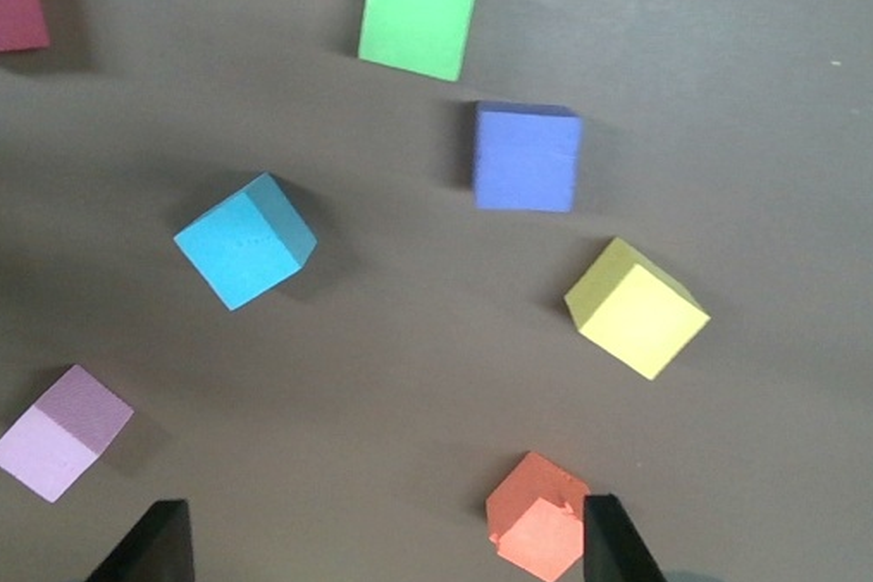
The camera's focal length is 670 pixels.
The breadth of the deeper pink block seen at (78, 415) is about 2.2 in.
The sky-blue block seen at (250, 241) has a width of 2.9 in.
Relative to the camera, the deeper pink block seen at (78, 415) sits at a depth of 19.1 in.
